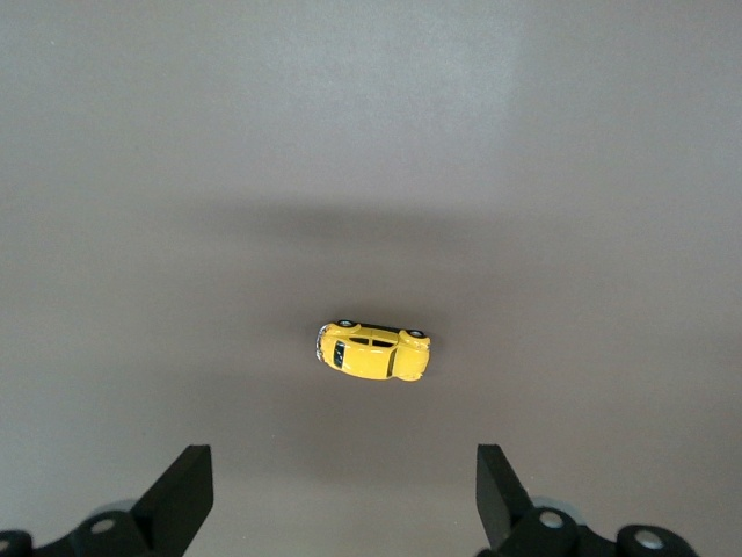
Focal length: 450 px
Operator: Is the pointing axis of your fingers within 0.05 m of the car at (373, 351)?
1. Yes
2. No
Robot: 1.
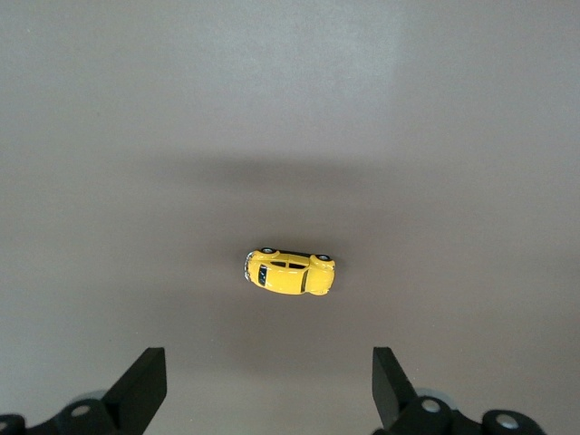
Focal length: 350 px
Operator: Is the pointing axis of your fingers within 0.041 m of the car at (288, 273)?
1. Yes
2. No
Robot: 1.
